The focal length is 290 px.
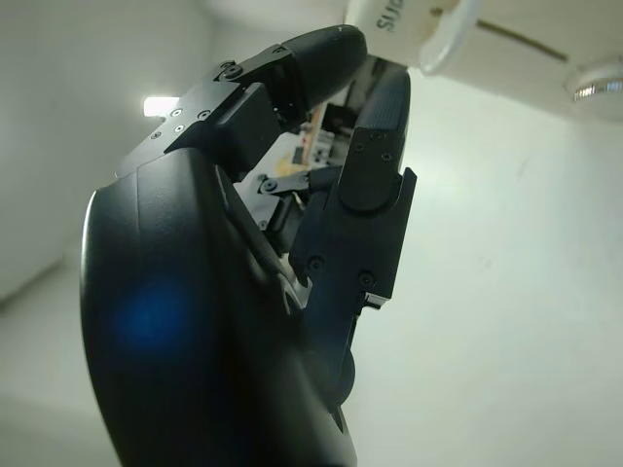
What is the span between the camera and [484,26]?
0.378ft

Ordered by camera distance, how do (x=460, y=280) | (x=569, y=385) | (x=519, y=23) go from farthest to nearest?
1. (x=460, y=280)
2. (x=569, y=385)
3. (x=519, y=23)

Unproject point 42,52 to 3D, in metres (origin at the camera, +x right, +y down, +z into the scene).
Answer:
(-1.735, -1.155, 1.859)

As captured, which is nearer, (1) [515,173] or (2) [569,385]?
(2) [569,385]

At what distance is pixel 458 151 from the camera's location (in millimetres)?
308

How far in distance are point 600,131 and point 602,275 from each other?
0.083 m

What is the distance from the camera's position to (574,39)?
10.7 centimetres

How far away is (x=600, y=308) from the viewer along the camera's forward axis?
142 mm

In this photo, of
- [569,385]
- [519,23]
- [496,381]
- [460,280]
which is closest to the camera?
[519,23]

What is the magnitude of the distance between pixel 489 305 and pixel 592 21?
18.2cm

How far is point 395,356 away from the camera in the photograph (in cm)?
34.0

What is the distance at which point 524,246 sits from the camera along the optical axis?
19.7 cm

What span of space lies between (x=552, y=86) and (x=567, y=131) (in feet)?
0.234

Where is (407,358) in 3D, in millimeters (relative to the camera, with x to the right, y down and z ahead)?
(113, 144, 314)

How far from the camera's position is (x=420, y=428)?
0.869 ft

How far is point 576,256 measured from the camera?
16.0 centimetres

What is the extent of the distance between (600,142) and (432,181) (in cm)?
19.1

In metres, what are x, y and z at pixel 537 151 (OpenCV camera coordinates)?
(0.166, -0.053, 0.203)

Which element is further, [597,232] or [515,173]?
[515,173]

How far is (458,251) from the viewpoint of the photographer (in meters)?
0.267

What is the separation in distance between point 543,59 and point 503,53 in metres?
0.016

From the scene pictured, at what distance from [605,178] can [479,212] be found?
0.101 meters

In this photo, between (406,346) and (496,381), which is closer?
(496,381)
